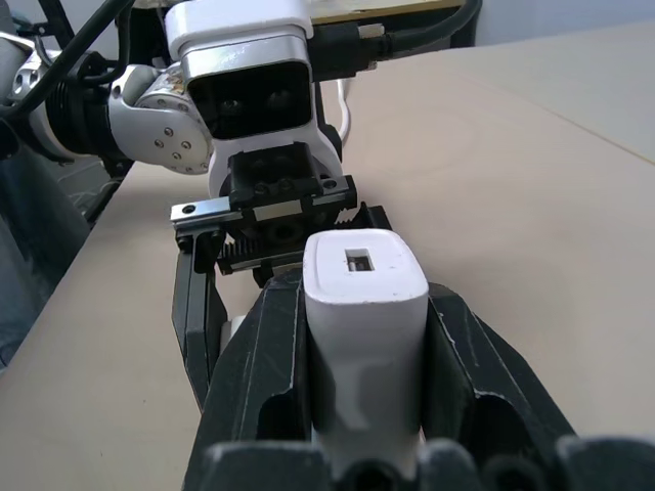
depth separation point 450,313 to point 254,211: 7.6 centimetres
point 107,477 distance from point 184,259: 8.2 centimetres
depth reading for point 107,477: 14.3 centimetres
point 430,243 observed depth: 23.5 centimetres
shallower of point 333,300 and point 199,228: point 333,300
